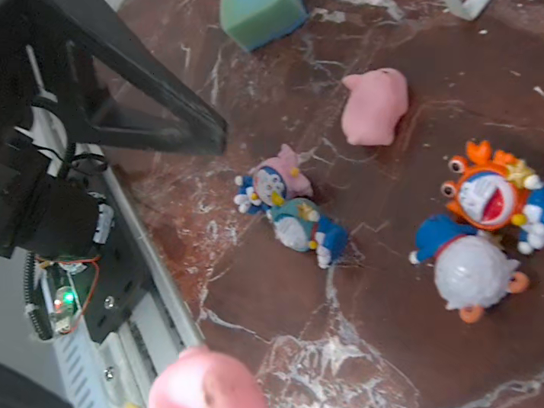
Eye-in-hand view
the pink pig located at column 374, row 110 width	3 cm
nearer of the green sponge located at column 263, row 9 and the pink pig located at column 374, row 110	the pink pig
